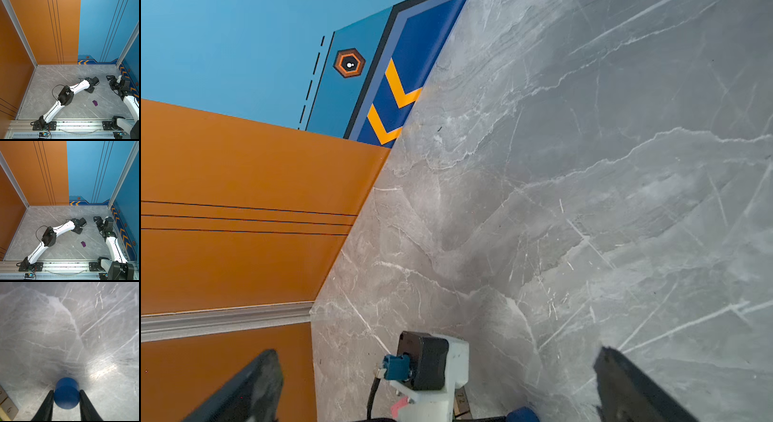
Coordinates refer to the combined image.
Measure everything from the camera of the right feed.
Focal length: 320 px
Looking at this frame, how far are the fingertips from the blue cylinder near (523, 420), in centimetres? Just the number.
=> 24.3
